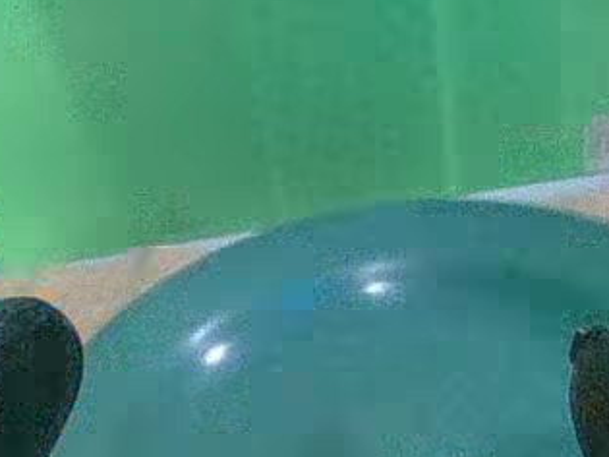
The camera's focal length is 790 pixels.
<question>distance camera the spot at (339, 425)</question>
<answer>25.7 cm</answer>
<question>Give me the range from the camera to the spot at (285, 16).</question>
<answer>33.2 cm</answer>
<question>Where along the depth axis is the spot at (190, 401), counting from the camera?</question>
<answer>26.3 cm</answer>
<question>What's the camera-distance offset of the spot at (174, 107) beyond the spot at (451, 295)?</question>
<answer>5.8 cm</answer>
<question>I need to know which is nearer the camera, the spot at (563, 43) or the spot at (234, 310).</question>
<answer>The spot at (234, 310)</answer>
